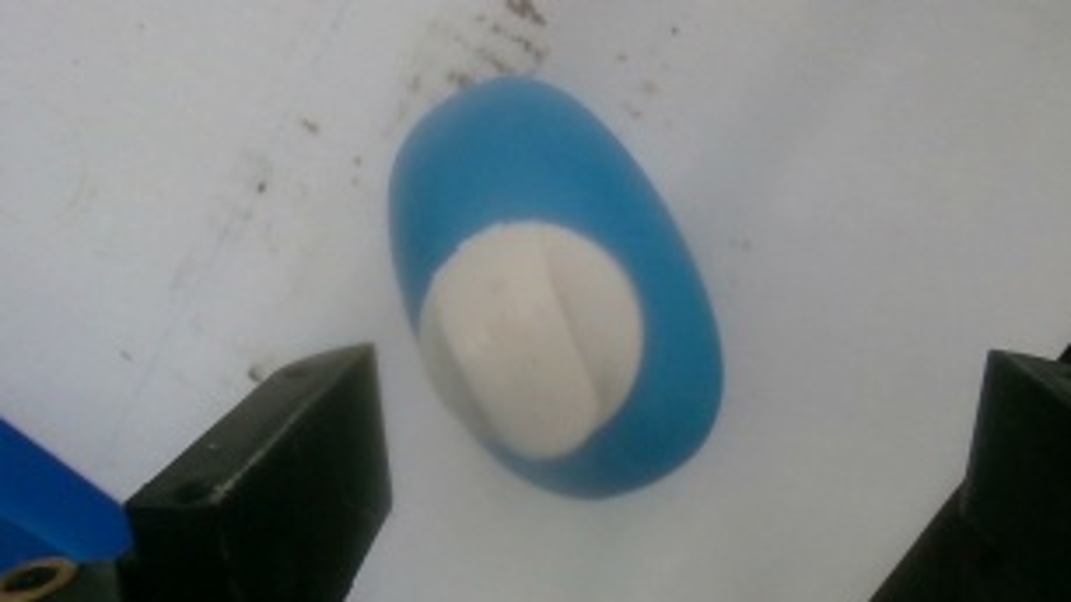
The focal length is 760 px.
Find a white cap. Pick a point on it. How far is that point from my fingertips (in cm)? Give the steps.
Where the fingertips would meet: pixel (667, 414), depth ≈ 11.4 cm
White cap: pixel (533, 344), depth ≈ 10.0 cm
Forward = object depth - fingertip depth = 10.0 - 11.4 = -1.4 cm
Right of the fingertips ≈ -1.9 cm
Down from the fingertips ≈ -1.0 cm
Distance = √(forward² + right² + down²) = √((-1.4)² + (-1.9)² + (-1.0)²) = 2.6 cm
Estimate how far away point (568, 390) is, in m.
0.099
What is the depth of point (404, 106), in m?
0.291
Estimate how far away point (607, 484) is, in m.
0.135
